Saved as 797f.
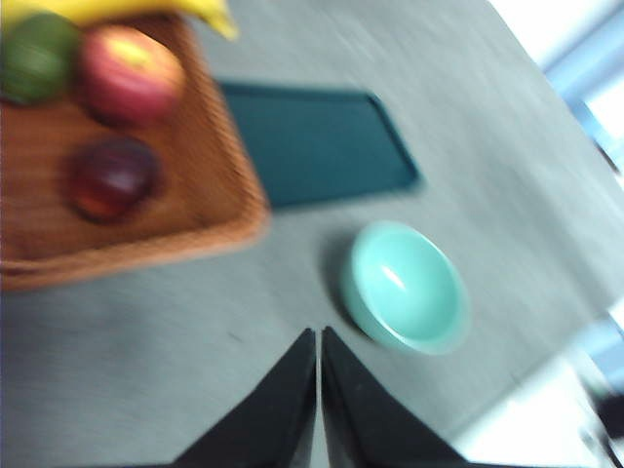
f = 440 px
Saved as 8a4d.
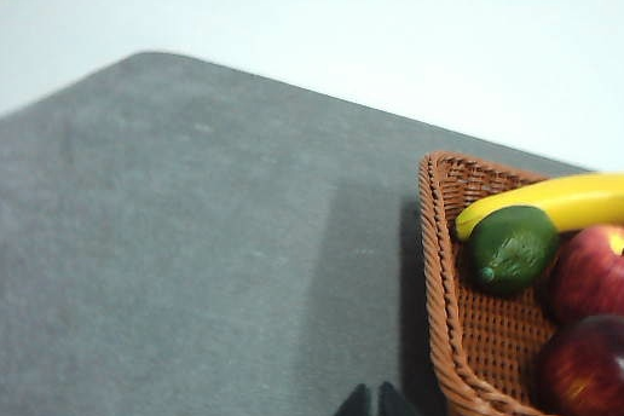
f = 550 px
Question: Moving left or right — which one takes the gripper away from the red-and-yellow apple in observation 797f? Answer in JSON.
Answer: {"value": "right"}

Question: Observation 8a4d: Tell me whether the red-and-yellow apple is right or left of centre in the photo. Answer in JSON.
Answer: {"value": "right"}

